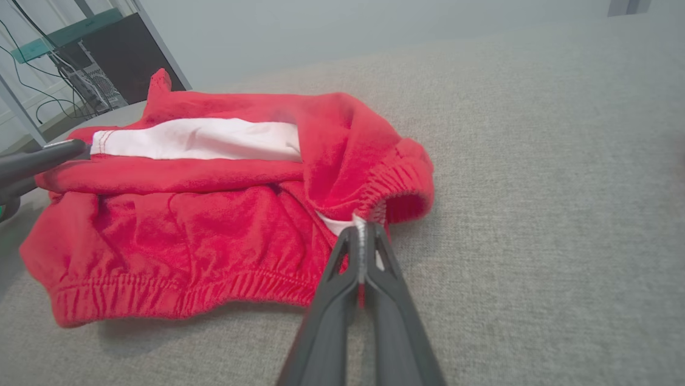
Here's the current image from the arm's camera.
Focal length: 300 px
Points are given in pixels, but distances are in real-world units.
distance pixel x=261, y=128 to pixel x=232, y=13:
25.3 in
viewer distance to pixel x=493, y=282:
4.2 in
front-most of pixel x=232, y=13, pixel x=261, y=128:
Pixel x=261, y=128
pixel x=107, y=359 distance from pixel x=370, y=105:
8.5 in
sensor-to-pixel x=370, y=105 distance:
9.0 in
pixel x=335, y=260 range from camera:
3.5 in
